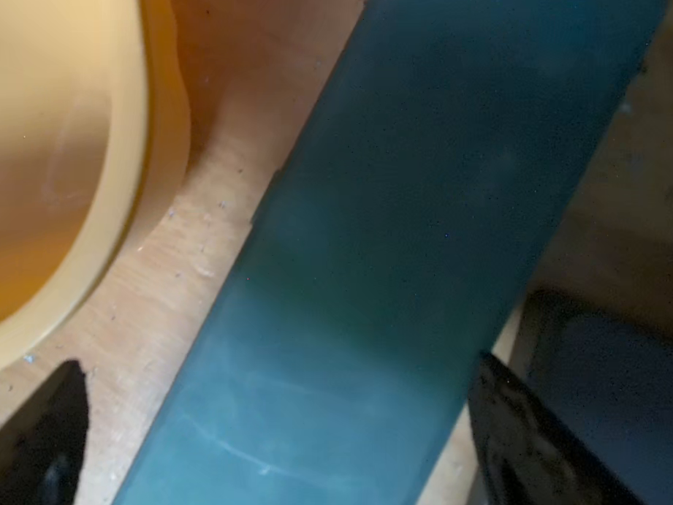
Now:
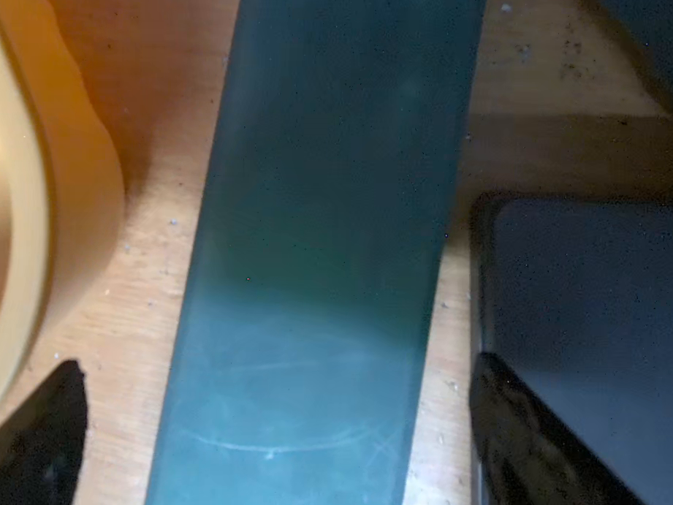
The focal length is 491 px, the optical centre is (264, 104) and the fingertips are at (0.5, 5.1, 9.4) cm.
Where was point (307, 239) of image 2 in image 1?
[362, 279]
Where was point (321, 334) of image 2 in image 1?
[351, 374]
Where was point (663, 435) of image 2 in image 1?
out of view
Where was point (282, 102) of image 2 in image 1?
[375, 134]
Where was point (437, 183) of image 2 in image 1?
[514, 271]
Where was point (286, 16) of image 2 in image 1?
[403, 48]
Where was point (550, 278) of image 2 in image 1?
[602, 407]
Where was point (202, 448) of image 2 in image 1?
[200, 439]
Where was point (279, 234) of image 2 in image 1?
[336, 264]
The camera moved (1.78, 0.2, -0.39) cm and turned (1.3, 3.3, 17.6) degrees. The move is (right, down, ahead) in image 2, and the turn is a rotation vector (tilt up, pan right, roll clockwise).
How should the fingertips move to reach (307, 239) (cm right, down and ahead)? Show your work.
Same point in image 1: (362, 279)
Lens distortion: small
Without the rotation = (362, 279) rotated by (-1.3, -3.3, -17.6) degrees = (383, 256)
Disparity in x = 383 - 307 = 76 px
Pixels from centre = 383 - 264 = 119 px
Depth = (focal length × move right - pixels from centre × move ahead) / disparity = (491 × 1.78 - 119 × (-0.39)) / 76 = (873.98 - (-46.41)) / 76 = 920.39 / 76 = 12.1 cm
Right of the camera ≈ 1.0 cm
Down from the camera ≈ 3.1 cm
From the fingertips = (right, down, depth) - fingertips = (1.0, 3.1, 12.1) - (0.5, 5.1, 9.4) = (0.5, -2.0, 2.7) cm
Would closing now pinch that exact spot? no
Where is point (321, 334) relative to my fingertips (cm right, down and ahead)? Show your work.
Same point in image 1: (351, 374)
Lens distortion: small
Without the rotation = (351, 374) rotated by (-1.3, -3.3, -17.6) degrees = (402, 350)
Disparity in x = 402 - 321 = 81 px
Pixels from centre = 402 - 264 = 138 px
Depth = (focal length × move right - pixels from centre × move ahead) / disparity = (491 × 1.78 - 138 × (-0.39)) / 81 = (873.98 - (-53.82)) / 81 = 927.8 / 81 = 11.5 cm
Right of the camera ≈ 1.3 cm
Down from the camera ≈ 5.0 cm
From the fingertips = (right, down, depth) - fingertips = (1.3, 5.0, 11.5) - (0.5, 5.1, 9.4) = (0.8, -0.1, 2.1) cm
Would closing now pinch that exact spot? no
